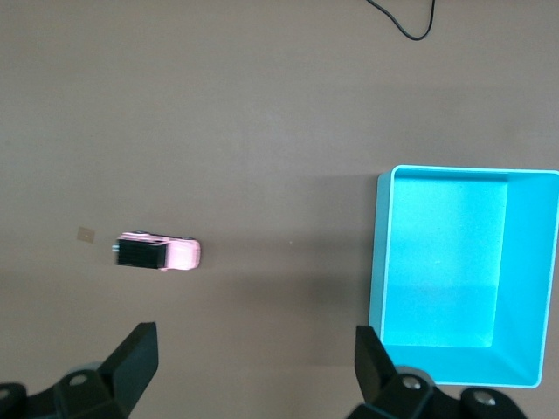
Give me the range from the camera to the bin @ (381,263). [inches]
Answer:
20.0 inches
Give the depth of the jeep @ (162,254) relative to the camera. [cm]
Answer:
50.7 centimetres
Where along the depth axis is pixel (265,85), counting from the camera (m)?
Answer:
0.564 metres
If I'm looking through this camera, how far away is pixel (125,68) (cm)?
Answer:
56.3 centimetres
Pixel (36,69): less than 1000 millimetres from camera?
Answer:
yes
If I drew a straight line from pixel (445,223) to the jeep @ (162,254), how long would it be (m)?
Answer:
0.467 metres
